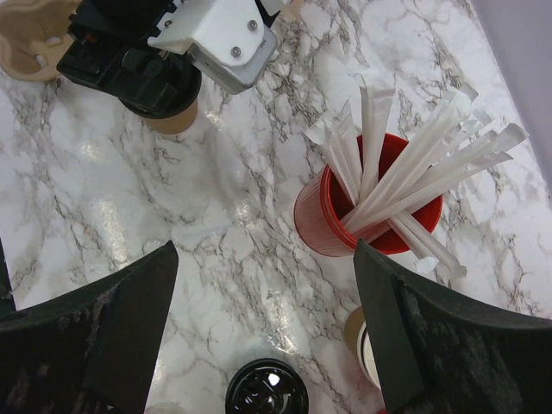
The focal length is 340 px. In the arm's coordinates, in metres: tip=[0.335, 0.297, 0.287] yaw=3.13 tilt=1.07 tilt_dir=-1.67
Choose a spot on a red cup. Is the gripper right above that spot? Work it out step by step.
Red cup: at (323, 203)
Going straight down, the gripper lands at: (240, 266)
Gap right in the image ≈ 0.065 m
Gap up in the image ≈ 0.052 m
Image right, in the arm's axes = (cos(yaw), sin(yaw)) = (cos(3.13), sin(3.13)) = (-1.000, 0.012)
Image up, in the arm's axes = (-sin(yaw), cos(yaw)) = (-0.012, -1.000)
Move = gap right × image right + gap up × image up = 0.065 × (-1.000, 0.012) + 0.052 × (-0.012, -1.000) = (-0.066, -0.051) m
Target = tip + move = (0.335, 0.297) + (-0.066, -0.051) = (0.269, 0.246) m
Distance to move = √((-0.066)² + (-0.051)²) = 0.083 m
Lined up (within 0.02 m)? 0.083 ≥ 0.02, so no
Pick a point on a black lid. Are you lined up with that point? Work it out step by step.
Black lid: at (267, 387)
Going straight down, the gripper lands at: (240, 266)
Gap right in the image ≈ 0.030 m
Gap up in the image ≈ -0.131 m
Image right, in the arm's axes = (cos(yaw), sin(yaw)) = (cos(3.13), sin(3.13)) = (-1.000, 0.012)
Image up, in the arm's axes = (-sin(yaw), cos(yaw)) = (-0.012, -1.000)
Move = gap right × image right + gap up × image up = 0.030 × (-1.000, 0.012) + (-0.131) × (-0.012, -1.000) = (-0.028, 0.131) m
Target = tip + move = (0.335, 0.297) + (-0.028, 0.131) = (0.307, 0.428) m
Distance to move = √((-0.028)² + 0.131²) = 0.134 m
Lined up (within 0.02 m)? 0.134 ≥ 0.02, so no
